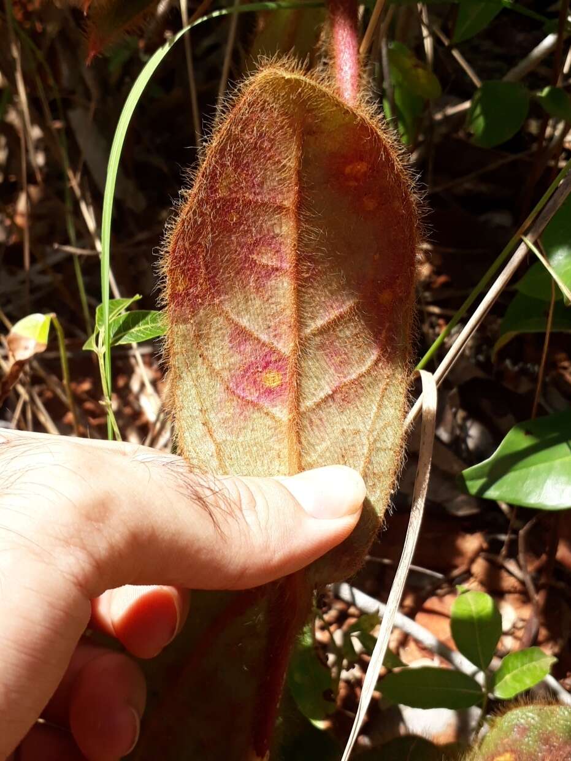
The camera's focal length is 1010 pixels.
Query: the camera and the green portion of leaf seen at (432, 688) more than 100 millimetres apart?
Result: Yes
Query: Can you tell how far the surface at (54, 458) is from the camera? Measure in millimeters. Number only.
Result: 204
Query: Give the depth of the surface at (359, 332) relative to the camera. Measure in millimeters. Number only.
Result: 231
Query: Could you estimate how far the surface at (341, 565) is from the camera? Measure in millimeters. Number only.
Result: 235
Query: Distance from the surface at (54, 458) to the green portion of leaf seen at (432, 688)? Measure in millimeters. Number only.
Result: 116
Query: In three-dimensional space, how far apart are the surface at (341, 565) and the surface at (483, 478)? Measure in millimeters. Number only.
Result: 44
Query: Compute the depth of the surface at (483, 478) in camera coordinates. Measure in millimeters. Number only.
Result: 251
